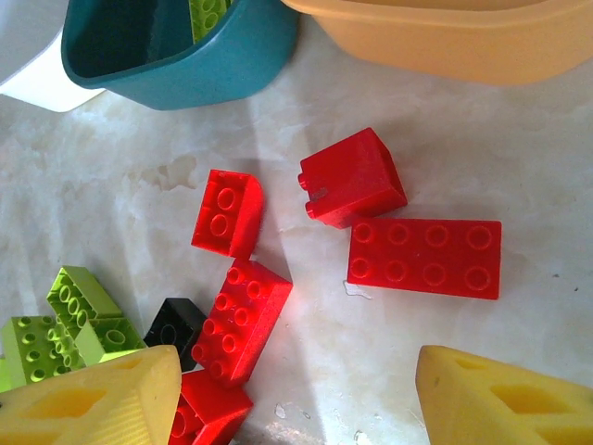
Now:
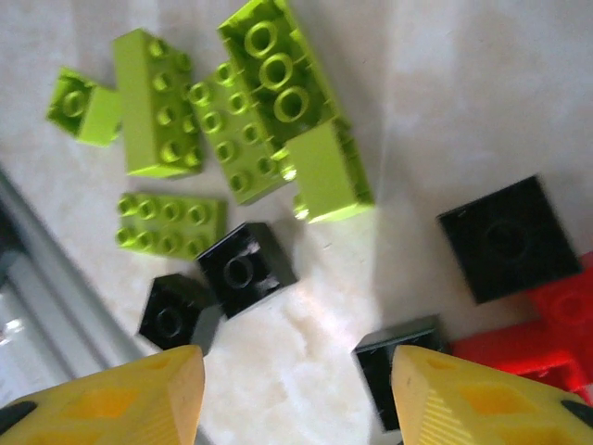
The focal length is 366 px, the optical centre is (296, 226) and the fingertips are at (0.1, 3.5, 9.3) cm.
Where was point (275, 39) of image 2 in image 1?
[70, 291]
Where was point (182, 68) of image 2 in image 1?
[46, 324]
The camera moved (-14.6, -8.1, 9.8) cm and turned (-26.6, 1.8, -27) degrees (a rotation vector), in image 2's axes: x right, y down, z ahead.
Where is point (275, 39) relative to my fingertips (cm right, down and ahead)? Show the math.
In image 1: (70, 291)
Lens distortion: small
Without the rotation = (70, 291) rotated by (26.6, -1.8, 27) degrees = (68, -6)
Parallax in x = 68 − 275 = -207 px
Pixels from centre = 68 − 296 = -228 px
Depth = (focal length × move right − pixels from centre × move ahead) ÷ parallax = (366 × (-14.6) − (-228) × 9.8) ÷ (-207) = (-5343.6 − (-2234.4)) ÷ (-207) = -3109.2 ÷ (-207) = 15.0 cm
Right of the camera = (x − centre x) × depth ÷ focal length = (275 − 296) × 15.0 ÷ 366 = -0.9 cm
Down from the camera = (y − centre y) × depth ÷ focal length = (39 − 226) × 15.0 ÷ 366 = -7.7 cm
Offset = (right, down, depth) − fingertips = (-0.9, -7.7, 15.0) − (0.1, 3.5, 9.3) = (-1.0, -11.2, 5.7) cm
Between the fingers? no
